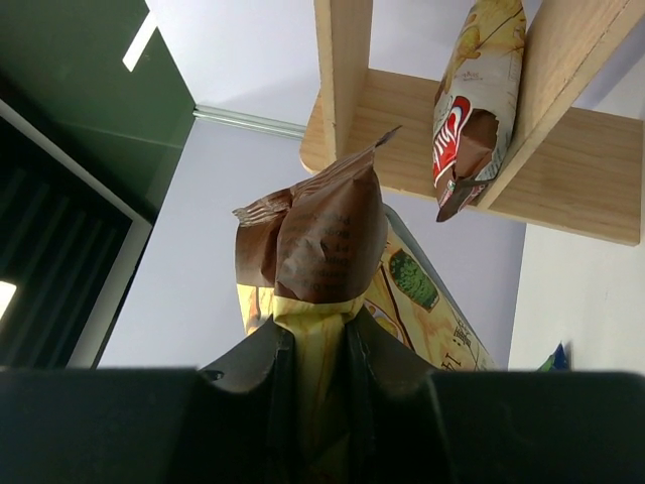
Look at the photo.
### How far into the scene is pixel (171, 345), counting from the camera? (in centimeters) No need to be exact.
96 centimeters

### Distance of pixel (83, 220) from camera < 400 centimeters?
yes

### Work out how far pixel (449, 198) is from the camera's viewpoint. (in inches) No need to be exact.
20 inches

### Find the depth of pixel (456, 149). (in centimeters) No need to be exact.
44 centimeters

